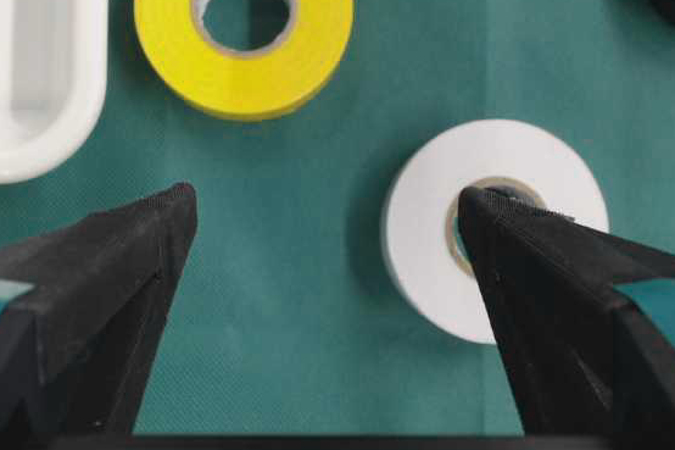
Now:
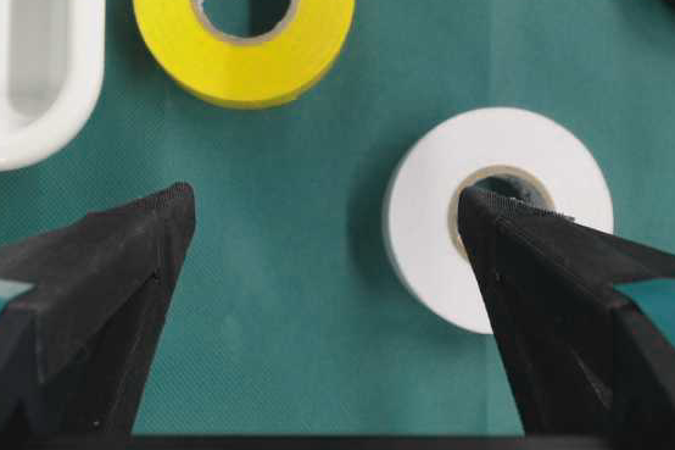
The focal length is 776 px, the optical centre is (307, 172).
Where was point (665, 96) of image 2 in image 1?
[661, 107]
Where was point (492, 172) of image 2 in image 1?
[489, 183]
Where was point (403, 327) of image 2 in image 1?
[402, 336]
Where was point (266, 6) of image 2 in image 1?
[265, 20]
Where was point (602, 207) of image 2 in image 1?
[598, 218]
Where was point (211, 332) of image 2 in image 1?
[211, 341]
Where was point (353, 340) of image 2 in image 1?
[352, 349]
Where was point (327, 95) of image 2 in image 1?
[326, 106]
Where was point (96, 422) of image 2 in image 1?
on the gripper
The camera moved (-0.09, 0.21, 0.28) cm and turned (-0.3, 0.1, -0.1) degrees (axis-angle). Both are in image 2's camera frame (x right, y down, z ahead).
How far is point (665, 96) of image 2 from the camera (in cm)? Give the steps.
Same point in image 1: (661, 107)
Lens distortion: small
Without the rotation = (661, 107) rotated by (0.3, -0.1, 0.1) degrees = (660, 104)
Shift in y = 104 - 96 = 8 px, too small to triangulate
Depth by eye: about 28.1 cm
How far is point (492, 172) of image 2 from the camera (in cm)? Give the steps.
Same point in image 1: (489, 183)
Lens distortion: small
Without the rotation = (489, 183) rotated by (0.3, -0.1, 0.1) degrees = (488, 179)
Shift in y = 179 - 172 = 7 px, too small to triangulate
Depth by eye: about 25.9 cm
